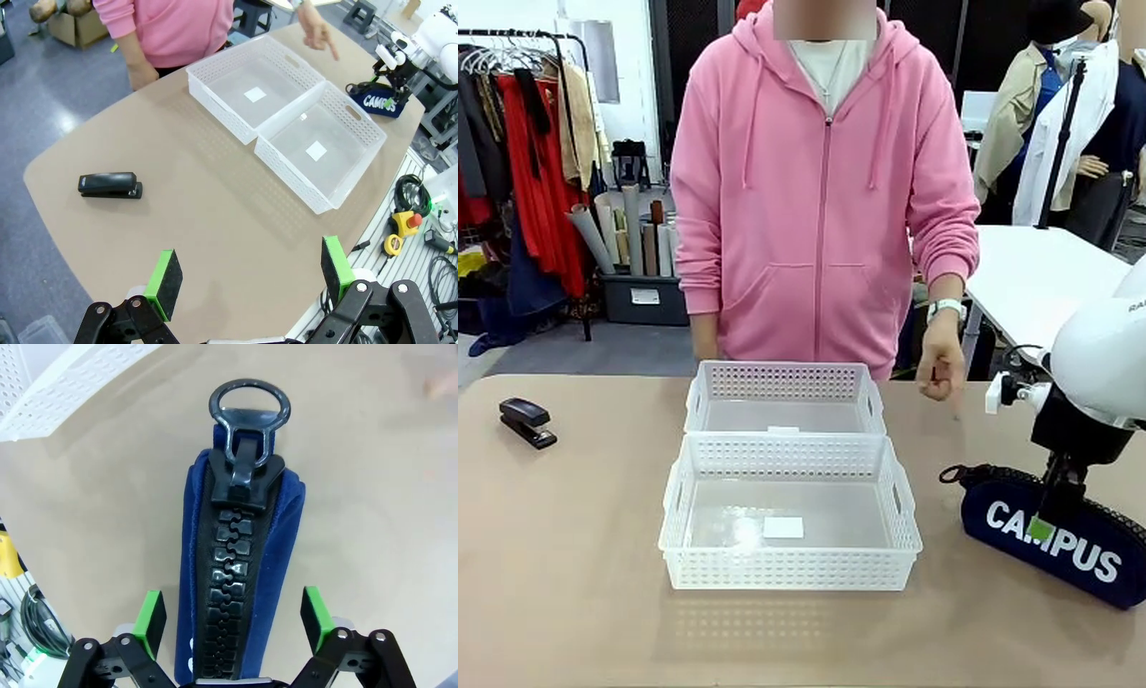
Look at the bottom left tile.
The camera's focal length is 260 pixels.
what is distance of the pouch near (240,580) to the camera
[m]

about 0.102 m

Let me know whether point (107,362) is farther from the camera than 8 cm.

yep

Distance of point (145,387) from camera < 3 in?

nope

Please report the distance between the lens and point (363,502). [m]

about 0.183 m

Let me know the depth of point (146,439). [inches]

about 7.1 in

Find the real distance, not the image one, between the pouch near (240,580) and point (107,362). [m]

about 0.161 m

